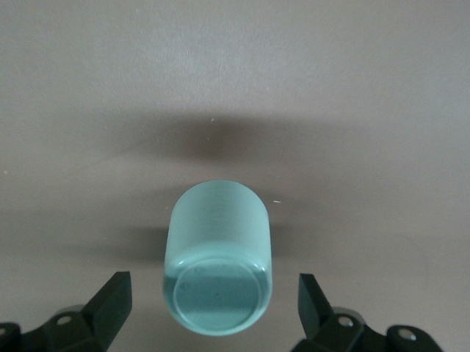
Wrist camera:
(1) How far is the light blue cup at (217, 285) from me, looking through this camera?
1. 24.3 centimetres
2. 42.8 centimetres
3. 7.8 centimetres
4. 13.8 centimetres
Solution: 4. 13.8 centimetres
